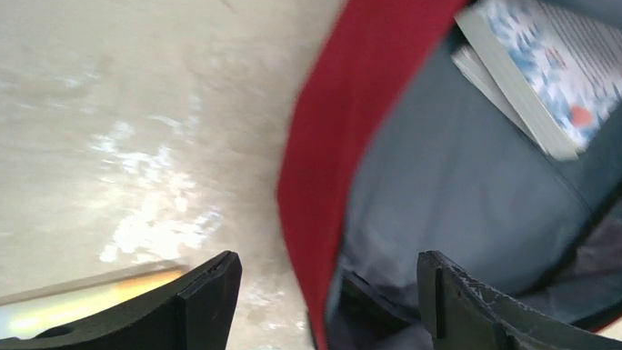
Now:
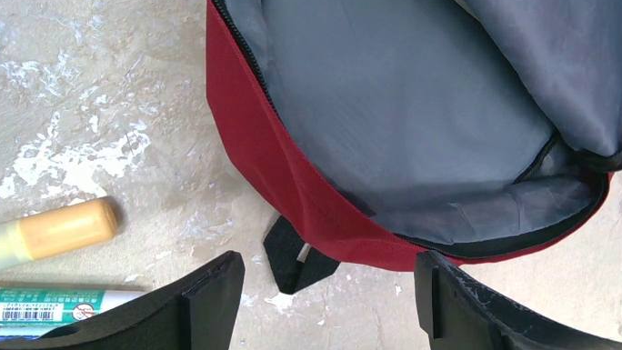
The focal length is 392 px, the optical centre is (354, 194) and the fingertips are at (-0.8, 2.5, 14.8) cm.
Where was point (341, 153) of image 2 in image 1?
[382, 242]
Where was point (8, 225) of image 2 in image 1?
[109, 286]
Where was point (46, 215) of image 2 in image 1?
[138, 279]
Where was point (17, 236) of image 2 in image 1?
[115, 297]
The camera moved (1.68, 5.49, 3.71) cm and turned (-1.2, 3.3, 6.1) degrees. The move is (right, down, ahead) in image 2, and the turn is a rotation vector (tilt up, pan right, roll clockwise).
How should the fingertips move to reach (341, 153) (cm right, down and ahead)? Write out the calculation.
Same point in image 1: (382, 242)
Lens distortion: small
With the camera's turn undone = (382, 242) rotated by (1.2, -3.3, -6.1) degrees = (364, 232)
Shift in y = 232 − 153 = 79 px
Pixels from centre = 232 − 194 = 38 px
Depth = (focal length × move down − pixels from centre × move ahead) ÷ shift = (392 × 5.49 − 38 × 3.71) ÷ 79 = (2152.08 − 140.98) ÷ 79 = 2011.1 ÷ 79 = 25.5 cm
Right of the camera = (x − centre x) × depth ÷ focal length = (341 − 354) × 25.5 ÷ 392 = -0.8 cm
Down from the camera = (y − centre y) × depth ÷ focal length = (153 − 194) × 25.5 ÷ 392 = -2.7 cm
Offset = (right, down, depth) − fingertips = (-0.8, -2.7, 25.5) − (-0.8, 2.5, 14.8) = (0.0, -5.2, 10.7) cm
Between the fingers? no
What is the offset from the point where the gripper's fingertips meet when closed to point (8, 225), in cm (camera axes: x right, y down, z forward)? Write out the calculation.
Same point in image 1: (109, 286)
Lens distortion: small
With the camera's turn undone = (109, 286) rotated by (1.2, -3.3, -6.1) degrees = (89, 308)
Shift in y = 308 − 225 = 83 px
Pixels from centre = 308 − 194 = 114 px
Depth = (focal length × move down − pixels from centre × move ahead) ÷ shift = (392 × 5.49 − 114 × 3.71) ÷ 83 = (2152.08 − 422.94) ÷ 83 = 1729.14 ÷ 83 = 20.8 cm
Right of the camera ≈ -18.6 cm
Down from the camera ≈ 1.6 cm
Offset = (right, down, depth) − fingertips = (-18.6, 1.6, 20.8) − (-0.8, 2.5, 14.8) = (-17.8, -0.9, 6.0) cm
Between the fingers? no
